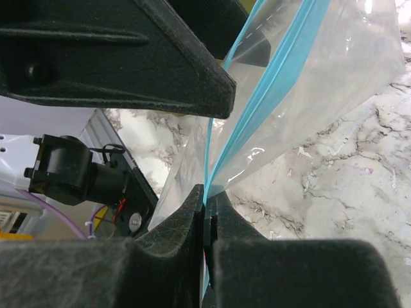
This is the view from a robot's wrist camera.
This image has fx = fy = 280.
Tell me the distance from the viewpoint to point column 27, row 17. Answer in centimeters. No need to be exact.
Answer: 10 cm.
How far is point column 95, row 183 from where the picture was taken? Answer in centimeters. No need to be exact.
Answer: 44 cm.
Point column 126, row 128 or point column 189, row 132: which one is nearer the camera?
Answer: Point column 189, row 132.
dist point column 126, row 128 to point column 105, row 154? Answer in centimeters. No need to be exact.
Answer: 7 cm.
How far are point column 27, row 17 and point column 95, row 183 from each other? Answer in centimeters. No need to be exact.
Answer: 37 cm.
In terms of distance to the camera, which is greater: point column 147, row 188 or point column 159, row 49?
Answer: Point column 147, row 188.
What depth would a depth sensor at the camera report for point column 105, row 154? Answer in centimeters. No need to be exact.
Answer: 55 cm.
